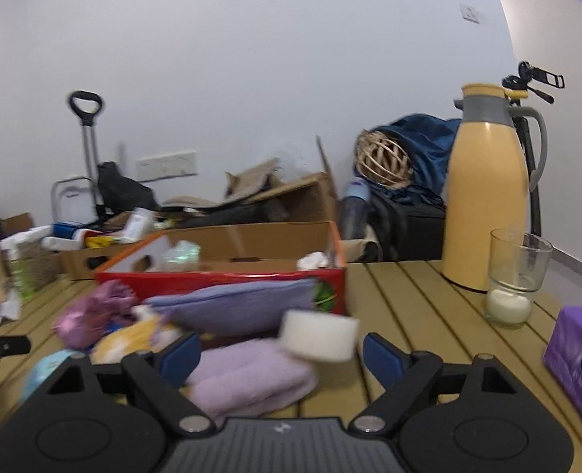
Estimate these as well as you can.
Need to know the nearer one: the yellow thermos seen at column 486, row 206 or the point seen at column 514, row 282. Answer in JSON. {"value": "point seen at column 514, row 282"}
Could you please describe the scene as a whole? A cluttered slatted wooden surface stands in front of a plain pale wall. Crumpled purple and yellow cloths lie in front of an open box with red sides, and a yellow jug and a clear glass stand to the right. More assorted items are piled up behind, and black gripper parts show at the bottom edge.
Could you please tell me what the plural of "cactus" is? The plural of "cactus" is "cacti", though "cactuses" is also accepted.
Determine the additional camera distance of pixel column 276, row 32 over the point seen at column 318, row 336. Give it in centimetres. Answer in JSON. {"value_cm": 71.9}
How far is the point seen at column 318, row 336 to the yellow thermos seen at column 486, row 206, in centimetres? Answer in JSON. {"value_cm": 31.6}
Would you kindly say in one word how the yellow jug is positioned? Upright
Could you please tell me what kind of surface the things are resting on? A slatted wooden surface
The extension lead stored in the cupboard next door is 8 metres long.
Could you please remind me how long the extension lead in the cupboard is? 8 metres
Estimate the camera's range to the lilac towel seen at column 250, row 374. Give it in centimetres. Answer in JSON. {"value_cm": 19.8}
